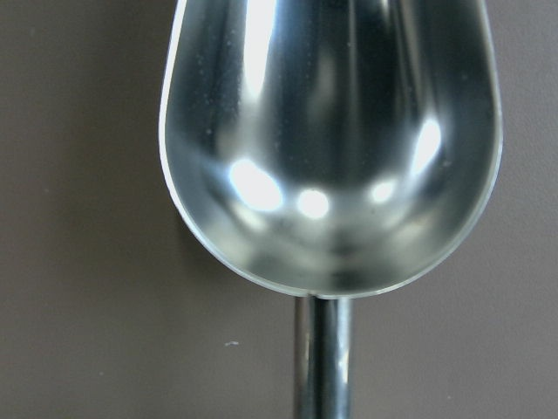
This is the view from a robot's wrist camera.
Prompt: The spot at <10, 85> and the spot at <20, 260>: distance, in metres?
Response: 0.069

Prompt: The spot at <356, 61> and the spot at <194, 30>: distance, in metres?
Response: 0.055

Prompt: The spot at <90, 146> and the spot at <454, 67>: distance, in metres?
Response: 0.133

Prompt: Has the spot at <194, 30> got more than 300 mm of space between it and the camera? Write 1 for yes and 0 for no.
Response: 0

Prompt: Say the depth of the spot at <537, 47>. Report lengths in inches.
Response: 5.8

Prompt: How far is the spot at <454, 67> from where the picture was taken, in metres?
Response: 0.128

